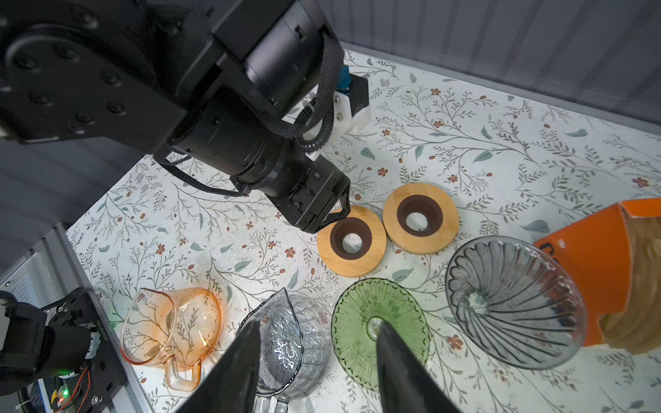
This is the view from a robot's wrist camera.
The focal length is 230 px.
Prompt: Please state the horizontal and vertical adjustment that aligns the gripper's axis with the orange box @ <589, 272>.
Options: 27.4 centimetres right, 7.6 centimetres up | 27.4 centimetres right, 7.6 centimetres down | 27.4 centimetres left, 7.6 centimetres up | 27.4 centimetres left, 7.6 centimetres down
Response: 27.4 centimetres right, 7.6 centimetres down

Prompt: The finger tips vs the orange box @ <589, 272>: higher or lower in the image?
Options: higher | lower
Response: lower

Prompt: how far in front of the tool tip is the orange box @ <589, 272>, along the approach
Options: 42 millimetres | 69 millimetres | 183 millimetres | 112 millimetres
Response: 112 millimetres

